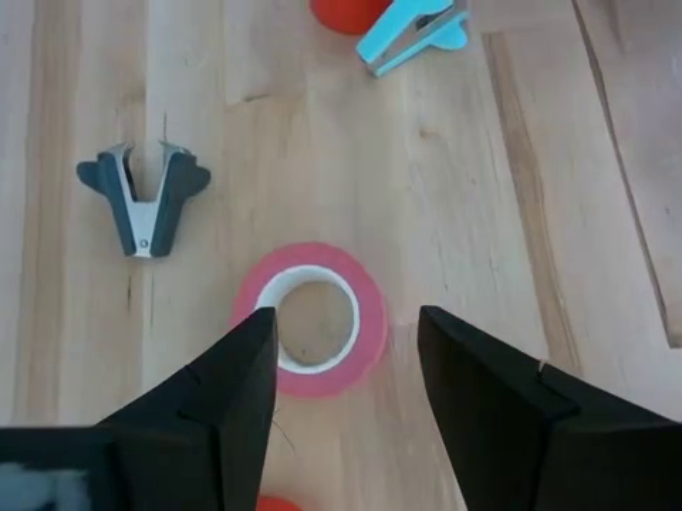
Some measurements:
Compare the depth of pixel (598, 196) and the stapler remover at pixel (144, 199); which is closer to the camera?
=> pixel (598, 196)
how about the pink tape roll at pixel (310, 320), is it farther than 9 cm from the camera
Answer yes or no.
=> yes
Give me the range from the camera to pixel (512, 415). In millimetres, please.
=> ~68 mm
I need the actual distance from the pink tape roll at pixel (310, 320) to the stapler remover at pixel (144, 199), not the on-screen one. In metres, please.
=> ~0.108 m
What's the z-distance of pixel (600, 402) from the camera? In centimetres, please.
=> ~6.5 cm
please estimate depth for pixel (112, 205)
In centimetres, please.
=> ~21.2 cm
